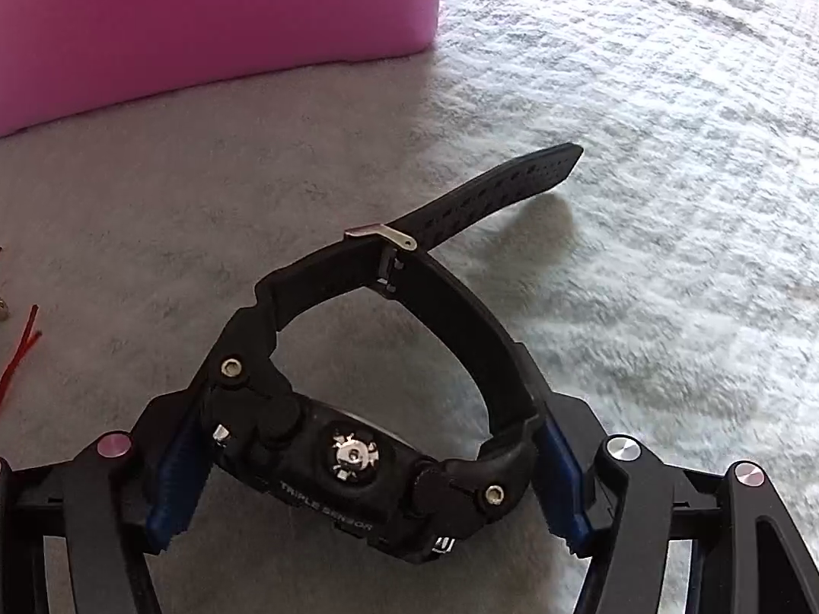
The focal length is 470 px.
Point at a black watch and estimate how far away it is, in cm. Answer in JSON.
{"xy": [295, 448], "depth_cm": 7.1}
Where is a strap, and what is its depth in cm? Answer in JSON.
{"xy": [532, 173], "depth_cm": 14.6}
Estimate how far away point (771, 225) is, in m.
0.140
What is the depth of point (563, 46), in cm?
21.1
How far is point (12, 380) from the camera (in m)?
0.133
